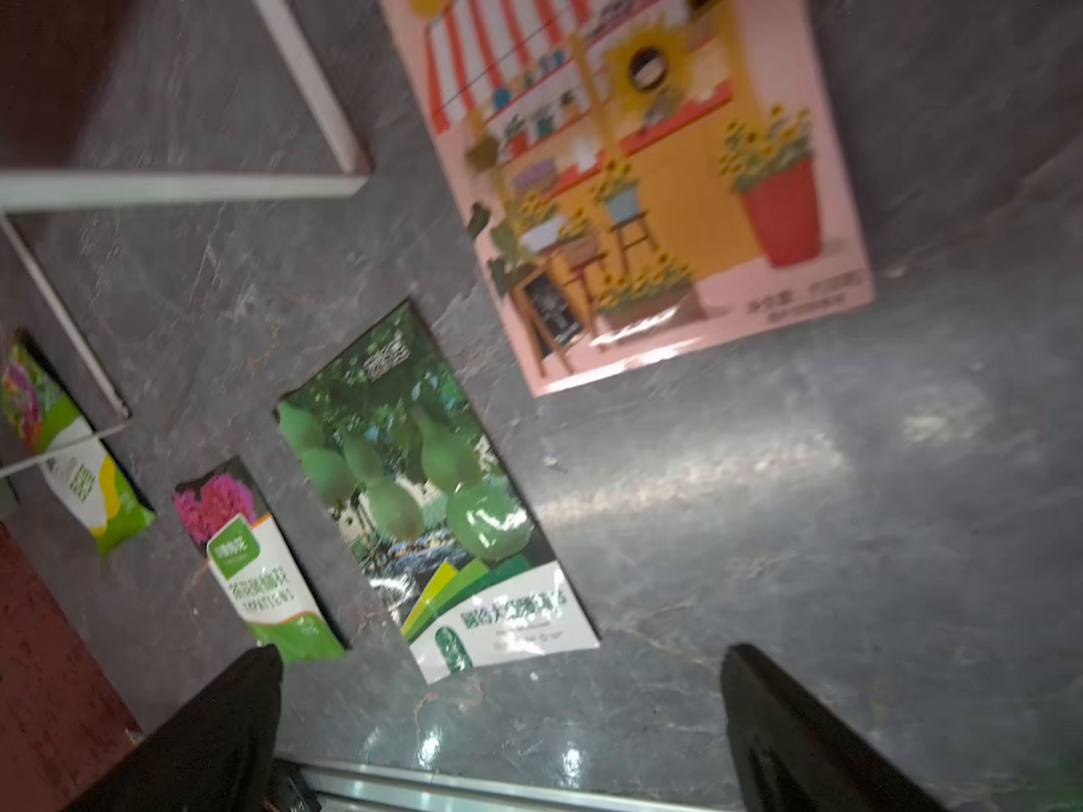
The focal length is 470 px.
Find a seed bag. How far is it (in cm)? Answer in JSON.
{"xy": [230, 524], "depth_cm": 32.7}
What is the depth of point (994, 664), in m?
0.155
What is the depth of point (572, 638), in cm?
23.2
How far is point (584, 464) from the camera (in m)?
0.197
